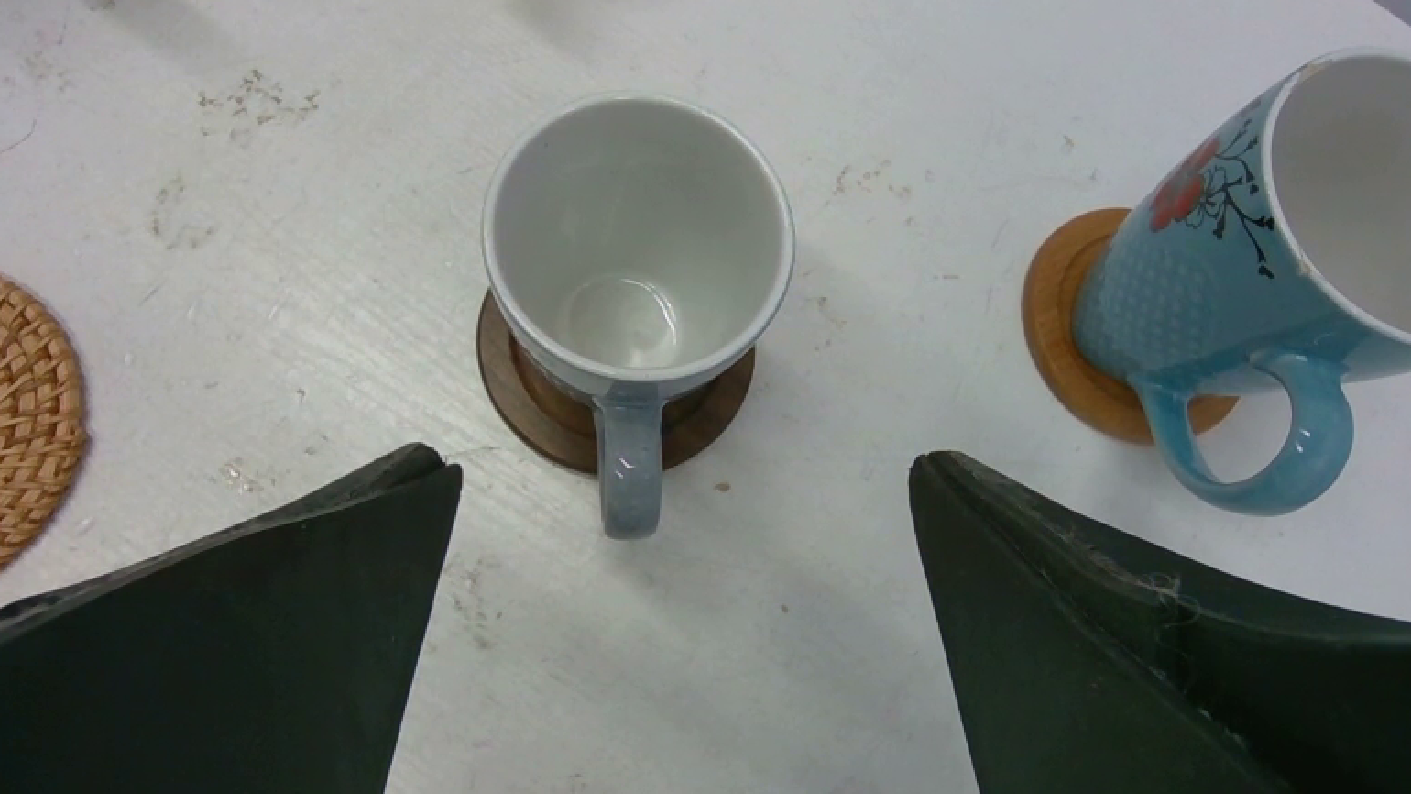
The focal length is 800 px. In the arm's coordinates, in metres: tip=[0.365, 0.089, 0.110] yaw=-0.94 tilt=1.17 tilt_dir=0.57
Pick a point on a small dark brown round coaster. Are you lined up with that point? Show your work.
Small dark brown round coaster: pixel (543, 409)
Where the gripper would land if lowered vertically: (658, 495)
Gap right in the image ~ -0.030 m
Gap up in the image ~ 0.034 m
Image right, in the arm's axes = (cos(yaw), sin(yaw)) = (cos(-0.94), sin(-0.94)) = (0.590, -0.808)
Image up, in the arm's axes = (-sin(yaw), cos(yaw)) = (0.808, 0.590)
Move = gap right * image right + gap up * image up = -0.030 * (0.590, -0.808) + 0.034 * (0.808, 0.590) = (0.010, 0.044) m
Goal = tip + move = (0.365, 0.089) + (0.010, 0.044) = (0.375, 0.133) m
Distance to move = sqrt(0.010**2 + 0.044**2) = 0.045 m
Lined up (within 0.02 m)? 0.045 >= 0.02, so no
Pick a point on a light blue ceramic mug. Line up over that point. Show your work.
Light blue ceramic mug: pixel (1287, 270)
Where the gripper would land if lowered vertically: (658, 495)
Gap right in the image ~ 0.145 m
Gap up in the image ~ 0.050 m
Image right, in the arm's axes = (cos(yaw), sin(yaw)) = (cos(-0.94), sin(-0.94)) = (0.590, -0.808)
Image up, in the arm's axes = (-sin(yaw), cos(yaw)) = (0.808, 0.590)
Move = gap right * image right + gap up * image up = 0.145 * (0.590, -0.808) + 0.050 * (0.808, 0.590) = (0.126, -0.088) m
Goal = tip + move = (0.365, 0.089) + (0.126, -0.088) = (0.491, 0.001) m
Distance to move = sqrt(0.126**2 + (-0.088)**2) = 0.154 m
Lined up before moving (within 0.02 m)? 0.154 >= 0.02, so no
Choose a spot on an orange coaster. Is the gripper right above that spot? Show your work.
Orange coaster: pixel (1098, 398)
Where the gripper would land if lowered vertically: (658, 495)
Gap right in the image ~ 0.163 m
Gap up in the image ~ 0.045 m
Image right, in the arm's axes = (cos(yaw), sin(yaw)) = (cos(-0.94), sin(-0.94)) = (0.590, -0.808)
Image up, in the arm's axes = (-sin(yaw), cos(yaw)) = (0.808, 0.590)
Move = gap right * image right + gap up * image up = 0.163 * (0.590, -0.808) + 0.045 * (0.808, 0.590) = (0.133, -0.105) m
Goal = tip + move = (0.365, 0.089) + (0.133, -0.105) = (0.498, -0.016) m
Distance to move = sqrt(0.133**2 + (-0.105)**2) = 0.169 m
Lined up (within 0.02 m)? 0.169 >= 0.02, so no
